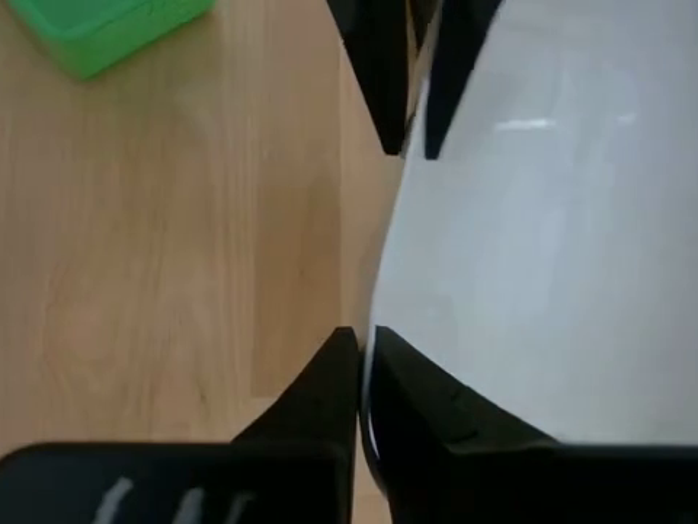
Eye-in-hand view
The 3D distance between the point at (277, 115) and the point at (207, 412) comes to 15.5 centimeters.
The 3D distance between the point at (255, 134) and the point at (441, 392) comes to 20.3 centimeters.
The 3D distance between the point at (250, 338) and the point at (516, 217) comes to 12.9 centimeters.
In this photo, of the point at (516, 217) and the point at (250, 338), the more distant one is the point at (250, 338).
In the depth comparison of the point at (96, 296) and the point at (277, 115), the closer one is the point at (96, 296).
The depth of the point at (255, 134) is 24.6 centimeters.
The distance from the camera to the point at (207, 412) is 20.9 centimeters.
